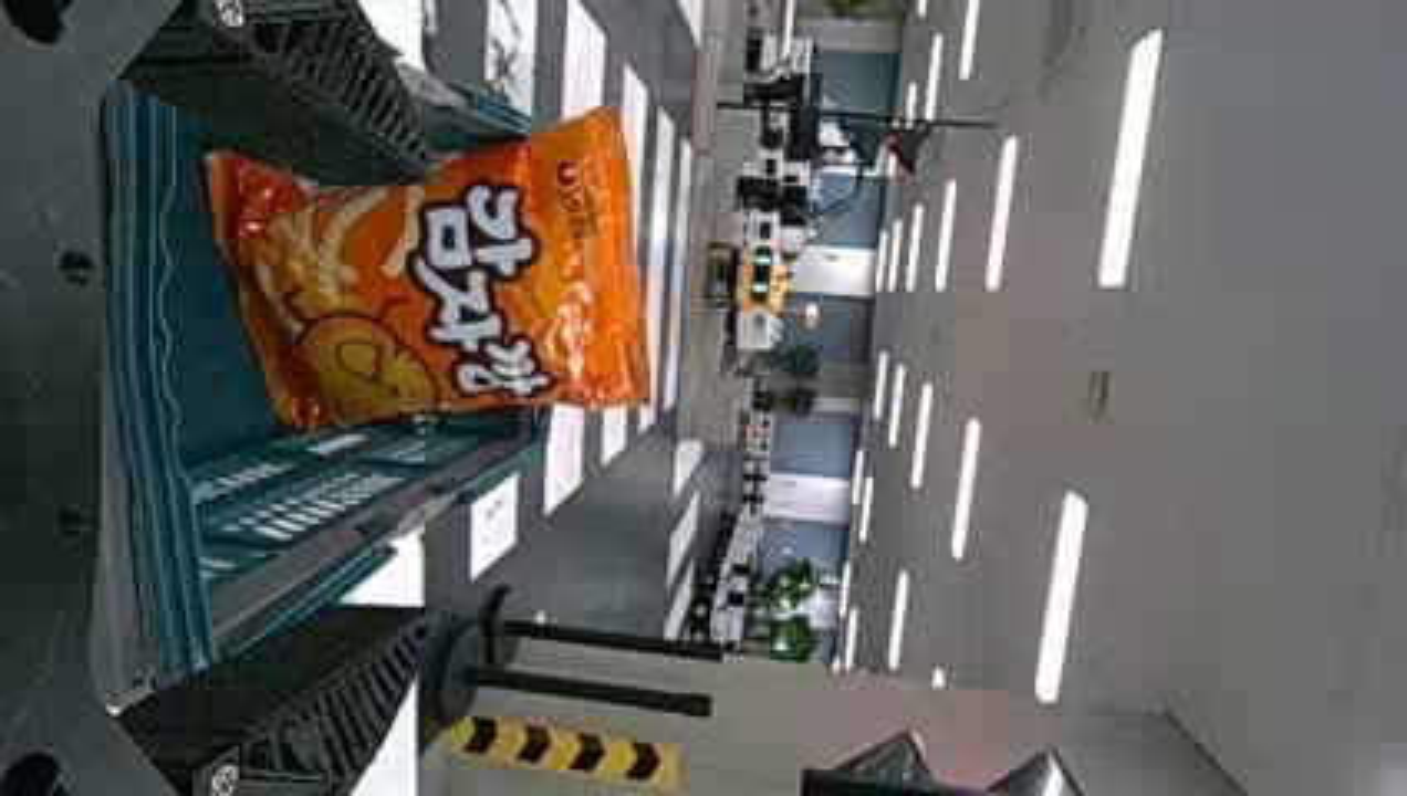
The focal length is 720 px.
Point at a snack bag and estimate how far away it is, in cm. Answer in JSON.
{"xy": [443, 293], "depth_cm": 38.1}
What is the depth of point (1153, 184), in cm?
343.8
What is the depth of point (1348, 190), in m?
2.199
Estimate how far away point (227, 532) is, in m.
0.287
